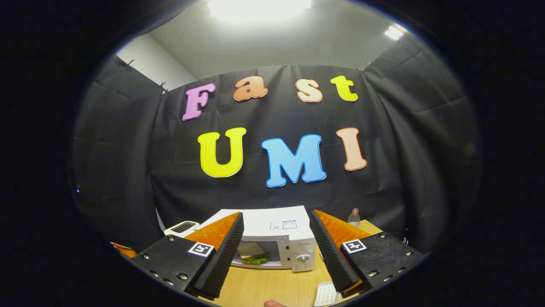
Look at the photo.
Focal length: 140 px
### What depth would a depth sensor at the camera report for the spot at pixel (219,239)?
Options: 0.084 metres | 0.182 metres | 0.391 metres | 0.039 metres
0.084 metres

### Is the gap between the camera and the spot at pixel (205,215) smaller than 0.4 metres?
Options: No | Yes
No

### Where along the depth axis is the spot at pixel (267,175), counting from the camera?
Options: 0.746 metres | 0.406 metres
0.746 metres

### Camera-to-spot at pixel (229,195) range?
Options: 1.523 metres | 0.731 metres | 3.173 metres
0.731 metres

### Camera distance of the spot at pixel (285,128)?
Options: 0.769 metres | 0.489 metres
0.769 metres

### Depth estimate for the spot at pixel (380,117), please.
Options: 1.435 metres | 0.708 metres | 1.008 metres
0.708 metres

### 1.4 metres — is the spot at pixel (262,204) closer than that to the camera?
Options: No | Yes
Yes

